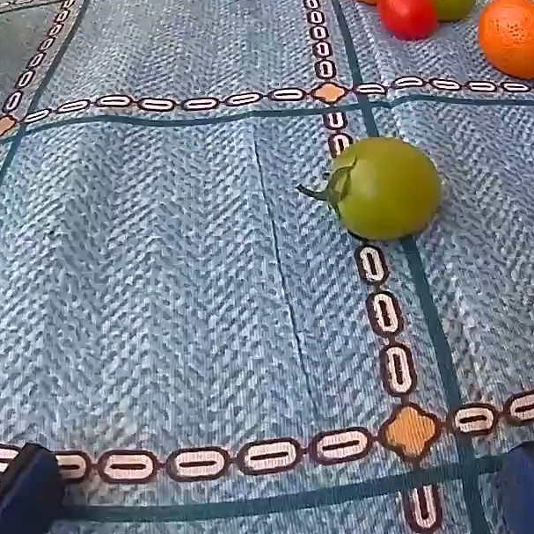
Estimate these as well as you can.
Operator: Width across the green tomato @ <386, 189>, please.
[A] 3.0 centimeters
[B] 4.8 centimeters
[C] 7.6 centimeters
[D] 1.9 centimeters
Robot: A
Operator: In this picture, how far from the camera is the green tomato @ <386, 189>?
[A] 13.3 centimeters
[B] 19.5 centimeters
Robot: A
